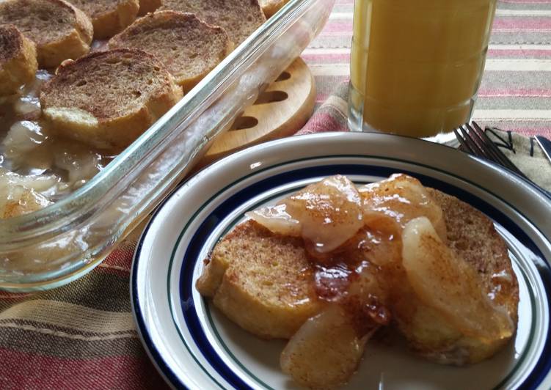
Q: i need the depth for the wooden trivet @ (271,113)
I need it in centimeters.
A: That's 55.0 cm.
